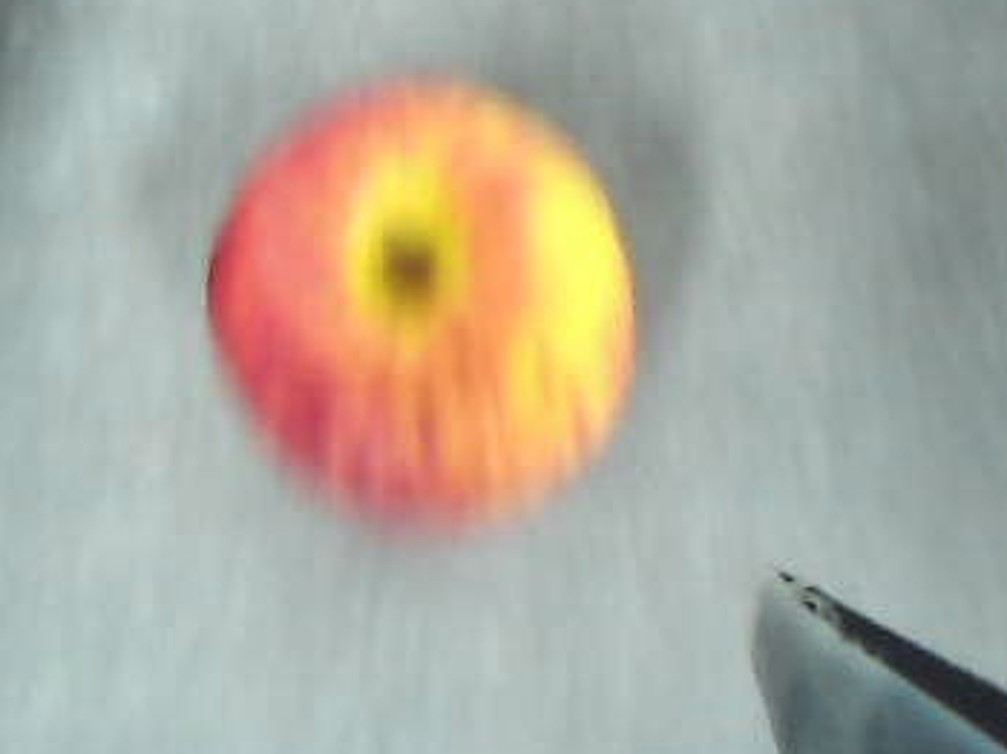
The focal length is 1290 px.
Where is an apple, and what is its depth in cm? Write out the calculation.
Position in the image: (418, 292)
Opposite edges: (305, 119), (550, 485)
Size in the image = sqrt((550 - 305)^2 + (485 - 119)^2) = 440 px
Actual size: about 7.4 cm
Distance = focal length * actual size / size in the image = 1290 * 7.4 / 440 = 21.7 cm
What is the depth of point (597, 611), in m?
0.250
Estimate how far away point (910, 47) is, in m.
0.254
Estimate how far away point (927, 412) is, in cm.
24.2
